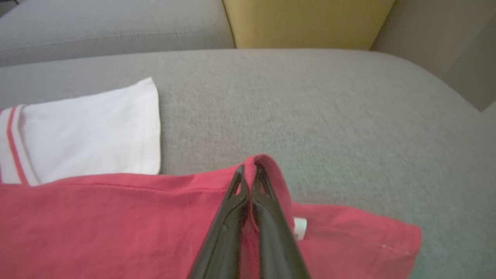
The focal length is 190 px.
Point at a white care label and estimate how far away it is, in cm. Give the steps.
Position in the image: (300, 221)
Endpoints: (299, 240), (300, 218)
Size in the image = sqrt((300 - 299)^2 + (240 - 218)^2) = 22 px
Actual size: about 1.2 cm
Distance from the camera = focal length * actual size / size in the image = 190 * 1.2 / 22 = 10.4 cm
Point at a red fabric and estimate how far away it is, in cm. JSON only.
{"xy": [109, 226], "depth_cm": 10.5}
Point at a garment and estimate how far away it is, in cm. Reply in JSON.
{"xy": [97, 130], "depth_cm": 14.9}
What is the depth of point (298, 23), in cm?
35.3
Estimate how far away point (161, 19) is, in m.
0.385
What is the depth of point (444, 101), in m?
0.218
